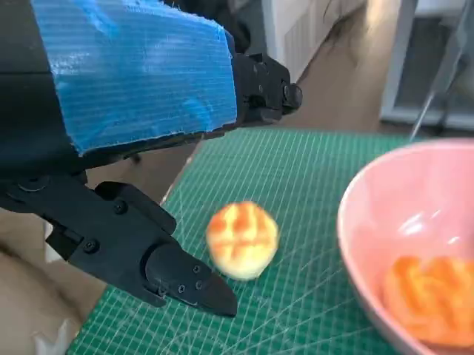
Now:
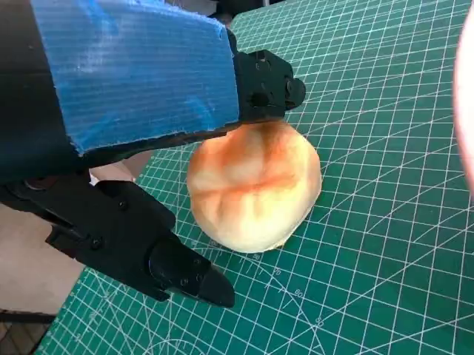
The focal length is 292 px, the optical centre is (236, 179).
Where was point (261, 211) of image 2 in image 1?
[255, 255]
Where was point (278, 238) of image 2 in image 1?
[259, 271]
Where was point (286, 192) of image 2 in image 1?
[267, 247]
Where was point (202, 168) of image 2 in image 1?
[223, 230]
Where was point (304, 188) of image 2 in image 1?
[273, 246]
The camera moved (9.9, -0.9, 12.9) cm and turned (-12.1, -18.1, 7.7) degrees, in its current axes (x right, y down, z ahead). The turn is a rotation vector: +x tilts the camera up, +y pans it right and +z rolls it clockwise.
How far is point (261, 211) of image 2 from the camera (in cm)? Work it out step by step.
Match in image 1: (255, 255)
Lens distortion: small
Without the rotation = (255, 255) rotated by (12.1, 18.1, -7.7) degrees = (357, 185)
Parallax in x = 357 - 261 = 96 px
Pixels from centre = 357 - 236 = 121 px
Depth = (focal length · move right - pixels from centre · move ahead) / parallax = (292 · 9.9 - 121 · 12.9) / 96 = (2890.8 - 1560.9) / 96 = 1329.9 / 96 = 13.9 cm
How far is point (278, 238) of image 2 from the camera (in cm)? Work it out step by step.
Match in image 1: (259, 271)
Lens distortion: small
Without the rotation = (259, 271) rotated by (12.1, 18.1, -7.7) degrees = (363, 201)
Parallax in x = 363 - 278 = 85 px
Pixels from centre = 363 - 236 = 127 px
Depth = (focal length · move right - pixels from centre · move ahead) / parallax = (292 · 9.9 - 127 · 12.9) / 85 = (2890.8 - 1638.3) / 85 = 1252.5 / 85 = 14.7 cm
